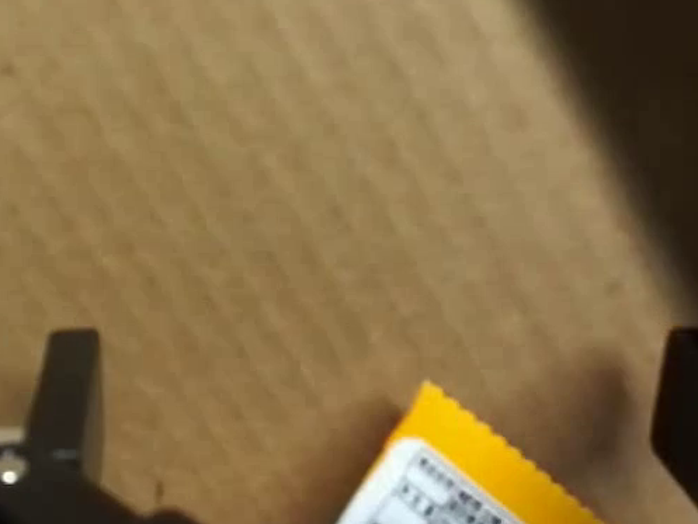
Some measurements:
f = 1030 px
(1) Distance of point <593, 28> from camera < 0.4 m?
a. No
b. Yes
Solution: b.
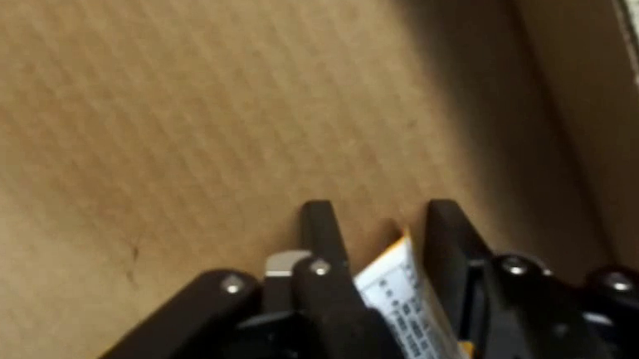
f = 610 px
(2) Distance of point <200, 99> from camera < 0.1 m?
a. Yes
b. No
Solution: b.
